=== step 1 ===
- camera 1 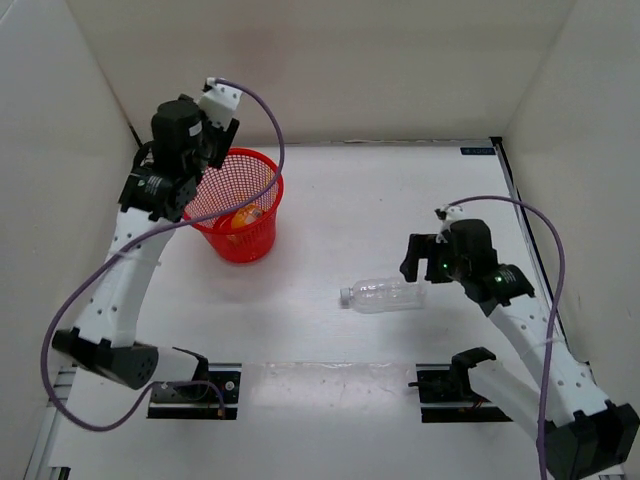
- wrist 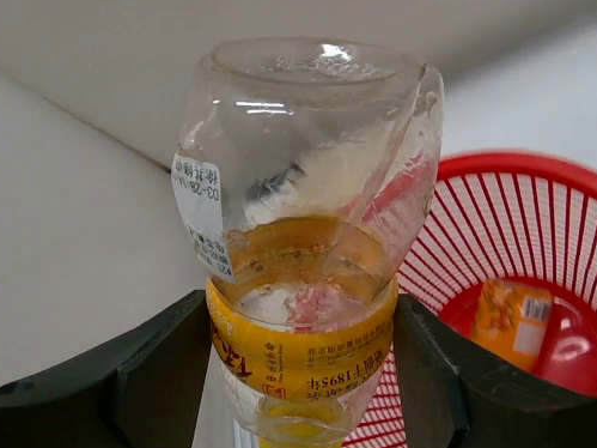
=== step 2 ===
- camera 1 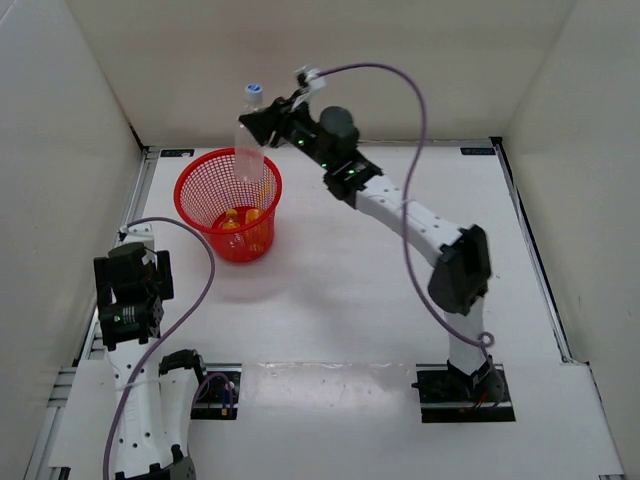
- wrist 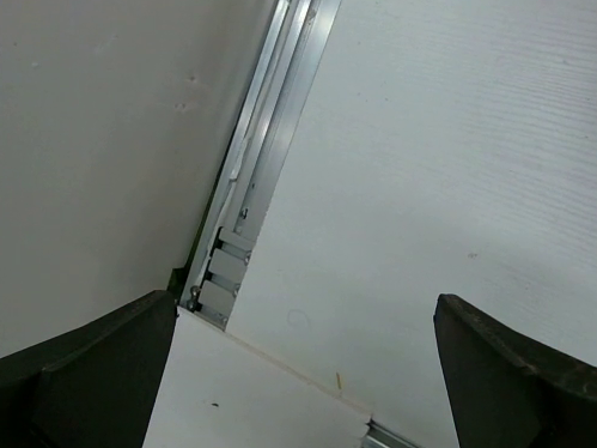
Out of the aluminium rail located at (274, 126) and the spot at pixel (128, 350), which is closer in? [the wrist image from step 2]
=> spot at pixel (128, 350)
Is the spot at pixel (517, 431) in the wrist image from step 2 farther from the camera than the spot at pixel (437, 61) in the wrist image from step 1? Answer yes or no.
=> no
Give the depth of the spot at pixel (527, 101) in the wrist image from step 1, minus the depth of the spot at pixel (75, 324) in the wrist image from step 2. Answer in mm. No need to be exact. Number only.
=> 191
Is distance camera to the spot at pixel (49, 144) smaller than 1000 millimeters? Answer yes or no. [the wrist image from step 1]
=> yes
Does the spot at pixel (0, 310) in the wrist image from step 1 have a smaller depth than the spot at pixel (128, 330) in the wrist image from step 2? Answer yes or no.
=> no
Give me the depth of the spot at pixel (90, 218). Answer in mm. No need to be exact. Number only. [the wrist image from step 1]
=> 569
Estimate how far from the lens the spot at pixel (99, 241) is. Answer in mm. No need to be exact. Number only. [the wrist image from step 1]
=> 570
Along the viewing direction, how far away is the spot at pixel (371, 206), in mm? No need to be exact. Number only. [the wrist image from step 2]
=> 331
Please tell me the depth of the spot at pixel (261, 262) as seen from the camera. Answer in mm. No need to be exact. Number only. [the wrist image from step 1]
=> 116
